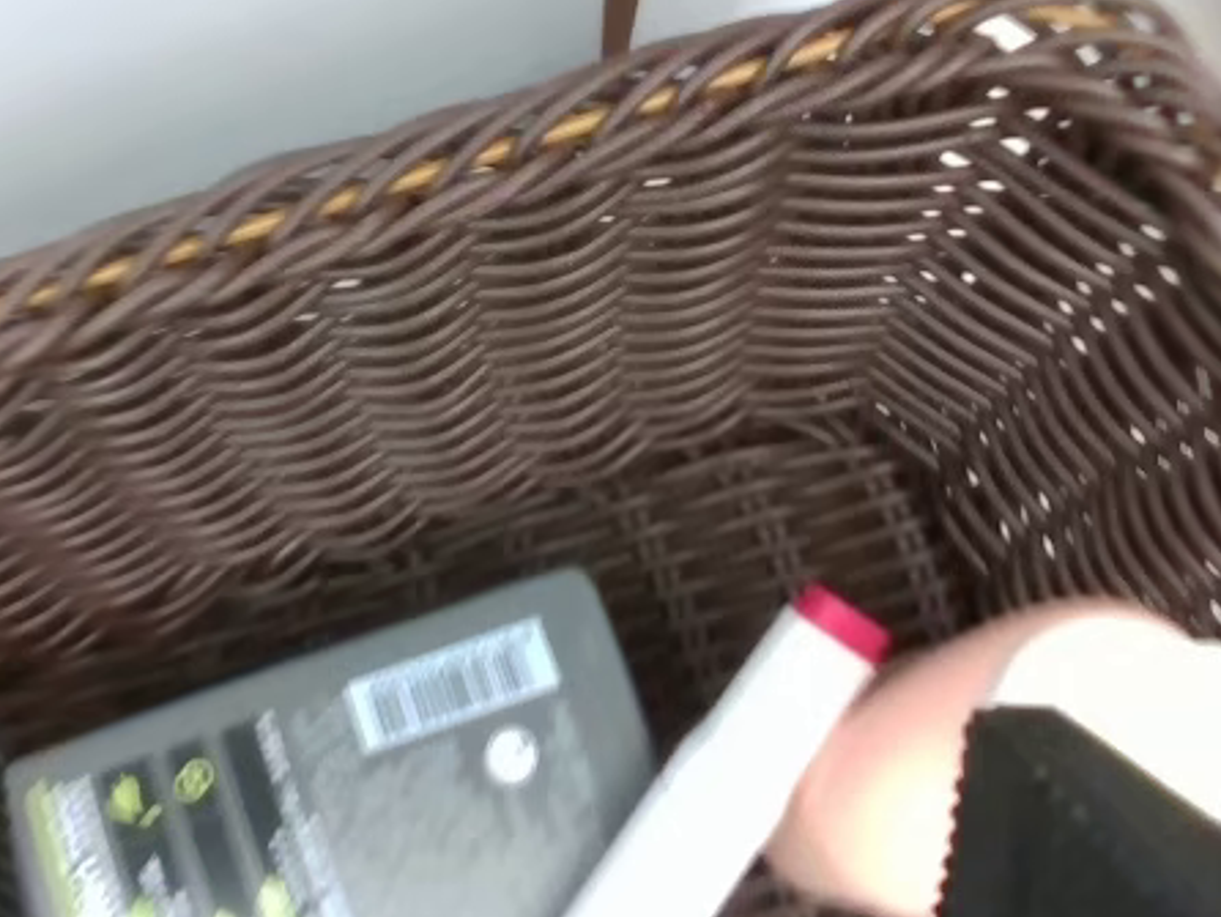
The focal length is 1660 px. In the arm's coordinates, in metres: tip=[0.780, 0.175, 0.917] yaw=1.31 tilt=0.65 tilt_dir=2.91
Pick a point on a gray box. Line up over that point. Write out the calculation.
Gray box: pixel (338, 822)
Spot straight below the gripper: (470, 779)
Gap right in the image ≈ -0.021 m
Gap up in the image ≈ -0.007 m
Image right, in the arm's axes = (cos(yaw), sin(yaw)) = (cos(1.31), sin(1.31)) = (0.258, 0.966)
Image up, in the arm's axes = (-sin(yaw), cos(yaw)) = (-0.966, 0.258)
Move = gap right × image right + gap up × image up = -0.021 × (0.258, 0.966) + (-0.007) × (-0.966, 0.258) = (0.001, -0.022) m
New position = tip + move = (0.780, 0.175) + (0.001, -0.022) = (0.781, 0.153) m
Length of the move = √(0.001² + (-0.022)²) = 0.022 m
Lined up to begin with (within 0.02 m)? 0.022 ≥ 0.02, so no
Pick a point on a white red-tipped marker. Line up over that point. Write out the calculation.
White red-tipped marker: pixel (704, 808)
Spot straight below the gripper: (470, 779)
Gap right in the image ≈ 0.032 m
Gap up in the image ≈ -0.004 m
Image right, in the arm's axes = (cos(yaw), sin(yaw)) = (cos(1.31), sin(1.31)) = (0.258, 0.966)
Image up, in the arm's axes = (-sin(yaw), cos(yaw)) = (-0.966, 0.258)
Move = gap right × image right + gap up × image up = 0.032 × (0.258, 0.966) + (-0.004) × (-0.966, 0.258) = (0.012, 0.030) m
New position = tip + move = (0.780, 0.175) + (0.012, 0.030) = (0.792, 0.205) m
Length of the move = √(0.012² + 0.030²) = 0.032 m
Lined up to begin with (within 0.02 m)? 0.032 ≥ 0.02, so no
